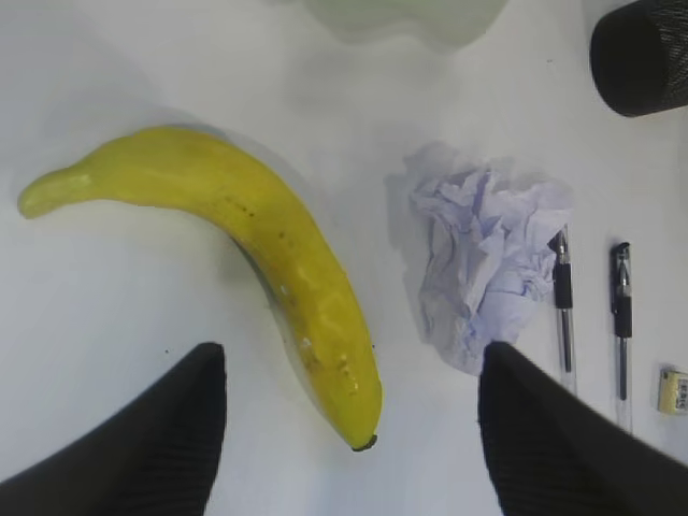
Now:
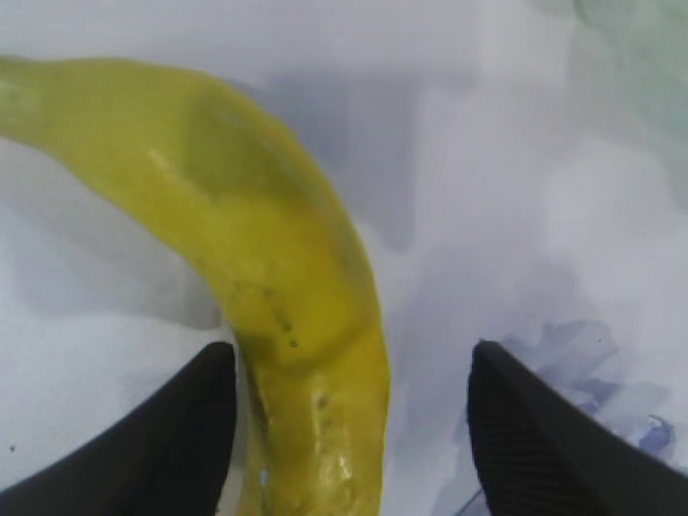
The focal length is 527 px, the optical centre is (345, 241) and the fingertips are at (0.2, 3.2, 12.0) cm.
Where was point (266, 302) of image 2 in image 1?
[229, 202]
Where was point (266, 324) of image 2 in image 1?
[235, 213]
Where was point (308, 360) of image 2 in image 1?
[262, 219]
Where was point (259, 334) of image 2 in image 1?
[235, 220]
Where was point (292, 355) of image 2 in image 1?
[255, 221]
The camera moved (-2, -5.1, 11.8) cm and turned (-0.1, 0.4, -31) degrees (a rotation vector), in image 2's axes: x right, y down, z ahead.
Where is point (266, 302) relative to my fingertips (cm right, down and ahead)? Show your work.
In image 1: (229, 202)
Lens distortion: small
Corrected for the turn = (229, 202) rotated by (0.1, -0.4, 31) degrees = (262, 146)
Disparity in y = 146 − 302 = -156 px
Pixels from centre = 146 − 241 = -95 px
Depth = (focal length × move down − pixels from centre × move ahead) ÷ disparity = (527 × (-5.1) − (-95) × 11.8) ÷ (-156) = (-2687.7 − (-1121)) ÷ (-156) = -1566.7 ÷ (-156) = 10.0 cm
Right of the camera = (x − centre x) × depth ÷ focal length = (266 − 345) × 10.0 ÷ 527 = -1.5 cm
Down from the camera = (y − centre y) × depth ÷ focal length = (302 − 241) × 10.0 ÷ 527 = 1.2 cm
Offset = (right, down, depth) − fingertips = (-1.5, 1.2, 10.0) − (0.2, 3.2, 12.0) = (-1.7, -2.0, -2.0) cm
Between the fingers? no
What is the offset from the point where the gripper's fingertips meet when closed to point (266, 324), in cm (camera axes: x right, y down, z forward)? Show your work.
In image 1: (235, 213)
Lens distortion: small
Corrected for the turn = (235, 213) rotated by (0.1, -0.4, 31) degrees = (262, 158)
Disparity in y = 158 − 324 = -166 px
Pixels from centre = 158 − 241 = -83 px
Depth = (focal length × move down − pixels from centre × move ahead) ÷ disparity = (527 × (-5.1) − (-83) × 11.8) ÷ (-166) = (-2687.7 − (-979.4)) ÷ (-166) = -1708.3 ÷ (-166) = 10.3 cm
Right of the camera = (x − centre x) × depth ÷ focal length = (266 − 345) × 10.3 ÷ 527 = -1.5 cm
Down from the camera = (y − centre y) × depth ÷ focal length = (324 − 241) × 10.3 ÷ 527 = 1.6 cm
Offset = (right, down, depth) − fingertips = (-1.5, 1.6, 10.3) − (0.2, 3.2, 12.0) = (-1.7, -1.6, -1.7) cm
Between the fingers? no
